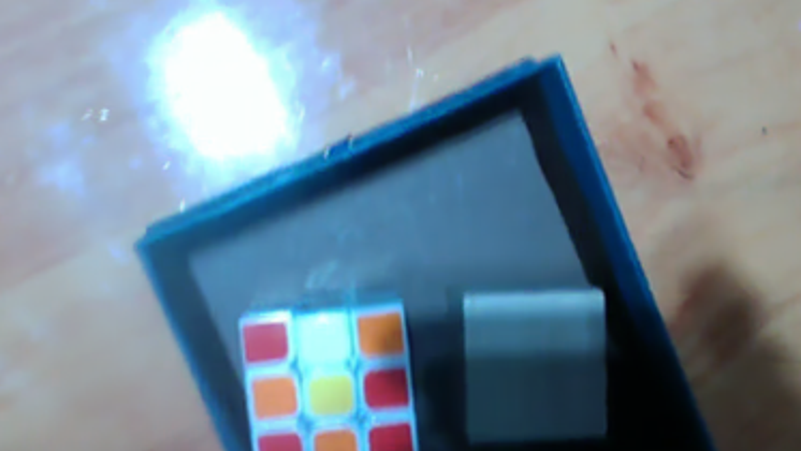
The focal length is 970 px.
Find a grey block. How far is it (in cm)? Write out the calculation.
Location: (537, 366)
Endpoints: (533, 292), (538, 440)
Apparent span = sqrt((538 - 533)^2 + (440 - 292)^2) = 148 px
Real span ≈ 5.1 cm
Depth = focal length * real span / apparent span = 970 * 5.1 / 148 = 33.4 cm
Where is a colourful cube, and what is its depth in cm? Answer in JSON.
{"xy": [325, 394], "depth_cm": 32.2}
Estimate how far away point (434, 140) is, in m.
0.377
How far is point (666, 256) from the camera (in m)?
0.393
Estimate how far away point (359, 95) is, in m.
0.379
